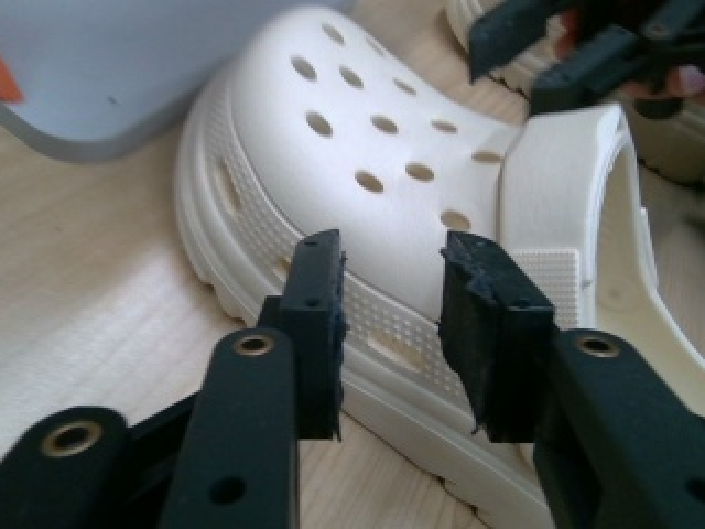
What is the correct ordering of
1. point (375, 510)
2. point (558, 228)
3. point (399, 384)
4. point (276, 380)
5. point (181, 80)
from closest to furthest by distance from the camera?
1. point (276, 380)
2. point (558, 228)
3. point (399, 384)
4. point (375, 510)
5. point (181, 80)

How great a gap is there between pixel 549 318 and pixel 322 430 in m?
0.042

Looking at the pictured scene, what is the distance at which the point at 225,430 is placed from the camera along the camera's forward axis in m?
0.057

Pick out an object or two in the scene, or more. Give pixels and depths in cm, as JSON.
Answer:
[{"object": "clog", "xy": [364, 144], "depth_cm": 14.2}]

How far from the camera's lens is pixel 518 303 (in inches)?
3.04

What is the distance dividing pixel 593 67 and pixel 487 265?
12.0cm

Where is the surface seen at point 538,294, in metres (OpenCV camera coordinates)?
(0.031, 0.005, 0.079)

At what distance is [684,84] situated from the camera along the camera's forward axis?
18.6 centimetres

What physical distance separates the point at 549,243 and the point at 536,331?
3.4cm

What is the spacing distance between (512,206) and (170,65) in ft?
0.554

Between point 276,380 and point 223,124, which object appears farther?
point 223,124

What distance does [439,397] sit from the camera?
0.417 ft

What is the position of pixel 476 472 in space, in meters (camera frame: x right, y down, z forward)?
(0.037, 0.062, 0.141)

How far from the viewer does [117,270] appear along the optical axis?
162mm

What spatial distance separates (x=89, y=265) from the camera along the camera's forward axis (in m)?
0.158

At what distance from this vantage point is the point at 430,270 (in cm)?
11.9

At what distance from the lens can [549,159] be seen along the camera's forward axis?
112mm

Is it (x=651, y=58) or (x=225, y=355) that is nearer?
(x=225, y=355)
